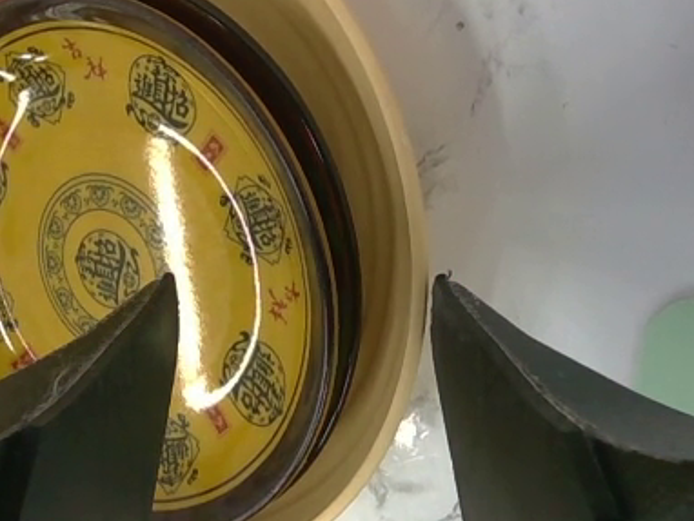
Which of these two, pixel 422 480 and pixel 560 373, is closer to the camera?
pixel 560 373

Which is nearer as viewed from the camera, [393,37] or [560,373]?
[560,373]

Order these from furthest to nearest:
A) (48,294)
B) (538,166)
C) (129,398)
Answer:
(48,294)
(538,166)
(129,398)

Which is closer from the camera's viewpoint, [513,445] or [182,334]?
[513,445]

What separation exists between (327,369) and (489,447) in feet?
0.210

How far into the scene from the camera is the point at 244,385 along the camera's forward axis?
188 mm

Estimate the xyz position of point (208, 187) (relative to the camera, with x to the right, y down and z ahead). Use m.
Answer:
(-0.035, -0.018, 0.176)

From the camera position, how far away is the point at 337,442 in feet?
0.574

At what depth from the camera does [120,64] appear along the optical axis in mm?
174

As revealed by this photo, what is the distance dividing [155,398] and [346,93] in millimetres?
79

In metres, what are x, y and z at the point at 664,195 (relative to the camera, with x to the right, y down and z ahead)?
(0.067, -0.014, 0.152)

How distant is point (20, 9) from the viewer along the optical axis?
17.5 cm

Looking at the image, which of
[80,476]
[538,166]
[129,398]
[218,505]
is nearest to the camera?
[80,476]

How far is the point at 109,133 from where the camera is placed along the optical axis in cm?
18.6

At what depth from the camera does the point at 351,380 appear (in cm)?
16.9

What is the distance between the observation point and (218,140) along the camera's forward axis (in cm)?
16.8

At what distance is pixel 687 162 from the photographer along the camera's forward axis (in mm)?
148

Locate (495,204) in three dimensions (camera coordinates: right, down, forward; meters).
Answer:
(0.034, -0.013, 0.167)

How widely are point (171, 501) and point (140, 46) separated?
124 millimetres

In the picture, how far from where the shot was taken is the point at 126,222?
192 mm

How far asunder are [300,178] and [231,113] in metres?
0.024

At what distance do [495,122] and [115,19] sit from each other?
9.3 cm

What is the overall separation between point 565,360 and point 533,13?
0.278ft
